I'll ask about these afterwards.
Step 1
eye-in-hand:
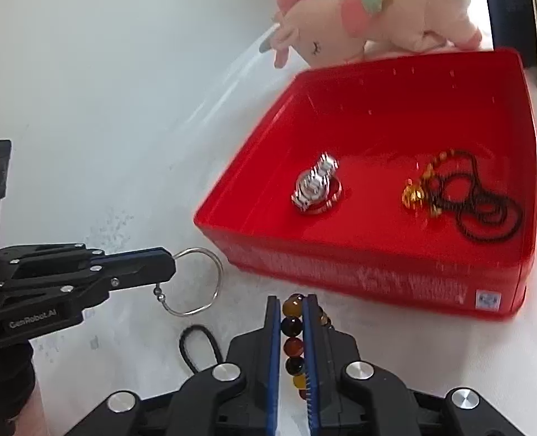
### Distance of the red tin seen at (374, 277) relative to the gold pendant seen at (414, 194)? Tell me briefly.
Around 10.0 cm, point to point.

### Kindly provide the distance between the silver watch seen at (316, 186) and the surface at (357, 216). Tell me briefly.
They're about 4.8 cm apart.

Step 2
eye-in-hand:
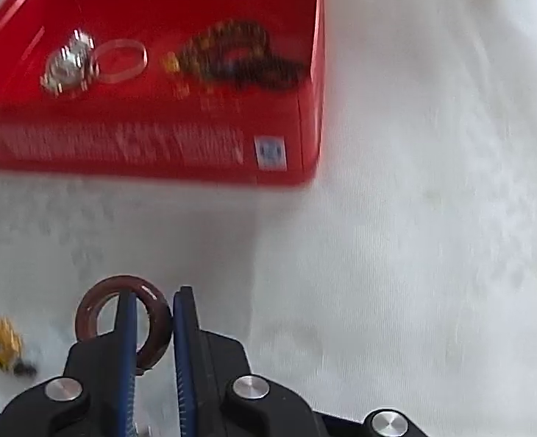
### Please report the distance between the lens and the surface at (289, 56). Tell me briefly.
That's 30.9 cm.

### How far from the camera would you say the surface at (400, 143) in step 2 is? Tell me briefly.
It's about 25.8 cm away.

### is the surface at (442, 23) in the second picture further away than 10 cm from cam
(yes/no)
yes

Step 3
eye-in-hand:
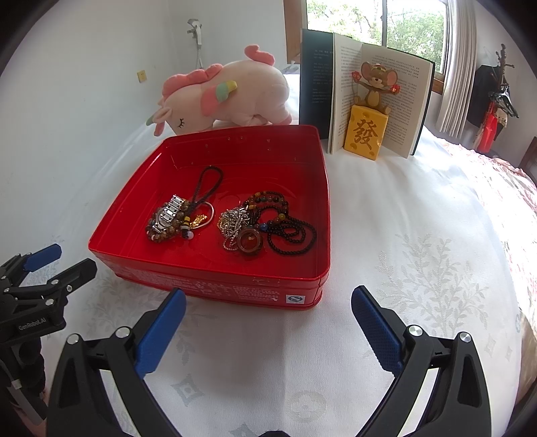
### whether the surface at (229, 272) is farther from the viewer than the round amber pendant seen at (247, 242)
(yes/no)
no

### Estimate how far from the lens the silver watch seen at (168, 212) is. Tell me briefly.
It's 24.4 cm away.

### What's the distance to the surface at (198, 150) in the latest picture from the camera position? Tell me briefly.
Looks like 31.5 cm.

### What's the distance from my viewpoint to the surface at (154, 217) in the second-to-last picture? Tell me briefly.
I'd say 24.7 cm.

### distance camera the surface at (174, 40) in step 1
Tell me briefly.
121.6 cm, roughly.

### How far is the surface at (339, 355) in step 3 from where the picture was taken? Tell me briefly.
Somewhere near 14.7 cm.

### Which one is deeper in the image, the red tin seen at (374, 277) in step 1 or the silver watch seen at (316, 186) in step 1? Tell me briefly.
That would be the silver watch.

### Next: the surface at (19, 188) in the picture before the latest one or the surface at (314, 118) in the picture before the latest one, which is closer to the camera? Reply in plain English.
The surface at (314, 118) in the picture before the latest one, by the look of it.

